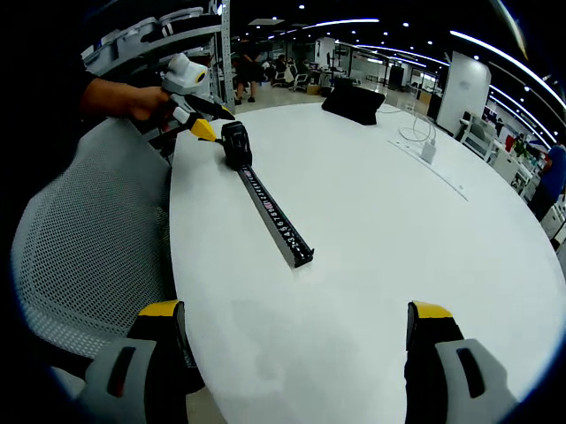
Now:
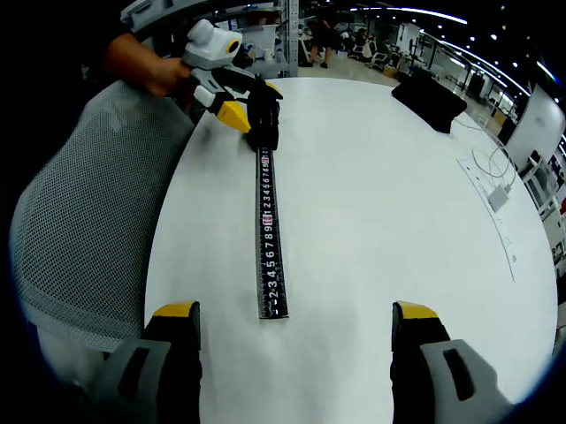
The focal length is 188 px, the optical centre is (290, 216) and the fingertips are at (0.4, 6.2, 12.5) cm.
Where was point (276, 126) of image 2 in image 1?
[245, 145]
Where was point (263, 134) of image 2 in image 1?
[237, 156]
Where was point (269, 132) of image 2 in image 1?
[241, 153]
